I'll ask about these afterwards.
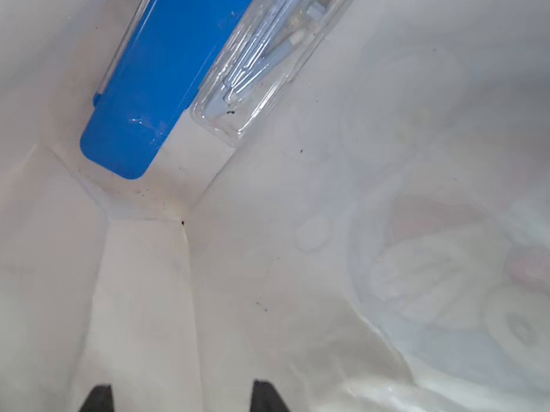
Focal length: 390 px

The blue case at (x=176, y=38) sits 23.9 centimetres from the camera.
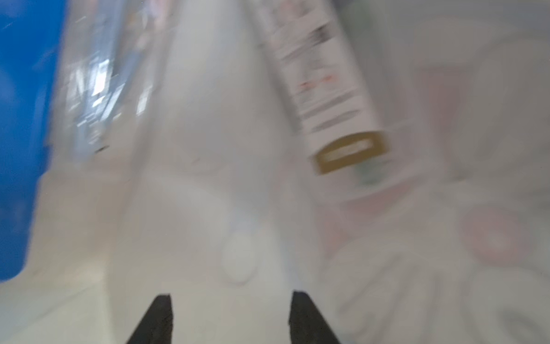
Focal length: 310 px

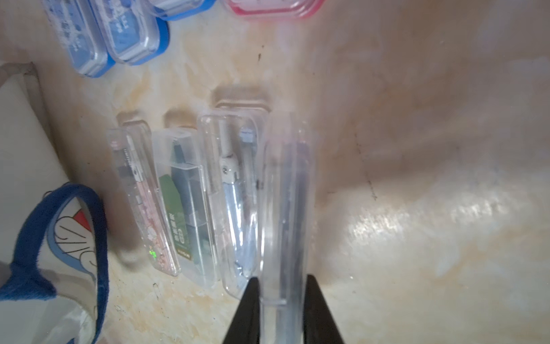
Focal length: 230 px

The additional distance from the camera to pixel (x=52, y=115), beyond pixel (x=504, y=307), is 16.1 centimetres.
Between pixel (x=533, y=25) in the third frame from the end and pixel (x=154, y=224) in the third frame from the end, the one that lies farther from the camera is pixel (x=154, y=224) in the third frame from the end.
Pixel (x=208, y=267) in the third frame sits 18.8 centimetres from the camera.
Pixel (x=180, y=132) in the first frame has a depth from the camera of 28.2 centimetres.
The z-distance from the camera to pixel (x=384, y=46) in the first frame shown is 25.1 centimetres.
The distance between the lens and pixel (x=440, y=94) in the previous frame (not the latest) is 12.1 centimetres.
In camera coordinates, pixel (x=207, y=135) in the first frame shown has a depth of 28.8 centimetres.
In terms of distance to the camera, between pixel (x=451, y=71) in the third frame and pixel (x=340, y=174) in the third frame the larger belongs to pixel (x=340, y=174) in the third frame.
